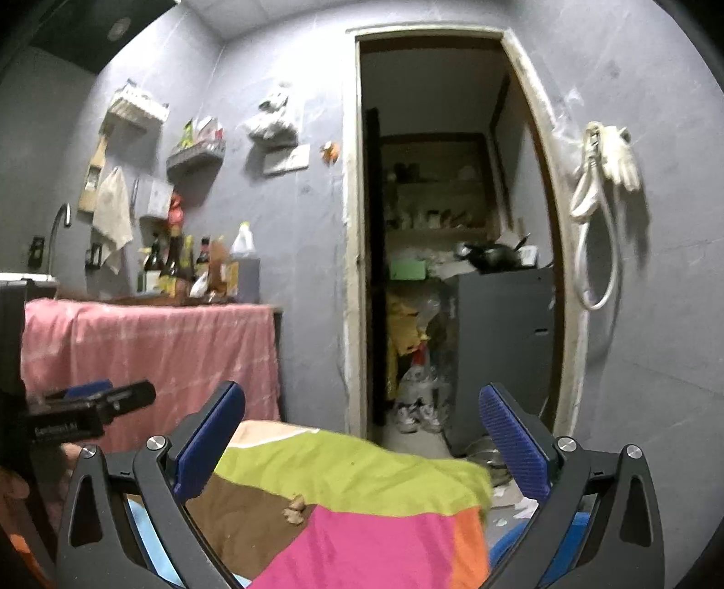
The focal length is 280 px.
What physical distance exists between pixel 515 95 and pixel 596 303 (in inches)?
50.59

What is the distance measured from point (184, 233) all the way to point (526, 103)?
1.443 m

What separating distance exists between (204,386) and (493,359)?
104.3 cm

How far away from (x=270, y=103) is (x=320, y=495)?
1096 millimetres

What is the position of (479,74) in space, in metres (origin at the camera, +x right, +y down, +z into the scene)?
(0.721, -1.352, 1.215)

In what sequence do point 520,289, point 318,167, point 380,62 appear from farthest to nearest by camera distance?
point 380,62 → point 520,289 → point 318,167

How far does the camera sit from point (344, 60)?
84.7cm

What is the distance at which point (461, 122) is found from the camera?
180.3 cm

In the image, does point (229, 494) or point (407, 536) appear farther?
point (229, 494)

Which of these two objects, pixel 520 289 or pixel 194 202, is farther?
pixel 520 289

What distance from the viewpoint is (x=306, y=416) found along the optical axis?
0.832 meters

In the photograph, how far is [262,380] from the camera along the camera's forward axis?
68.9 centimetres

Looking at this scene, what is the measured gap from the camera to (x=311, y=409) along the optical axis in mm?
830

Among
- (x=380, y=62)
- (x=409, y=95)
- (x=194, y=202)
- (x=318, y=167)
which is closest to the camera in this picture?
(x=318, y=167)

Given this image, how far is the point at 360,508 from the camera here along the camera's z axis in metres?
0.262

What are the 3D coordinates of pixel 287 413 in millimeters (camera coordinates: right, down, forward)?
(-244, 388, 841)

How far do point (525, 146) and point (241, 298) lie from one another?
1.582 meters

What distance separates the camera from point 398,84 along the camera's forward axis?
1386 millimetres

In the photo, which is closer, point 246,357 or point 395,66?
point 246,357

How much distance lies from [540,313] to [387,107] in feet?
5.333

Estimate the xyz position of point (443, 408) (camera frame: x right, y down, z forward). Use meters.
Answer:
(0.426, 0.591, 1.335)

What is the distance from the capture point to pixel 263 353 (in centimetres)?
71.9

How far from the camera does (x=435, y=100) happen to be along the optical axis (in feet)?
5.098
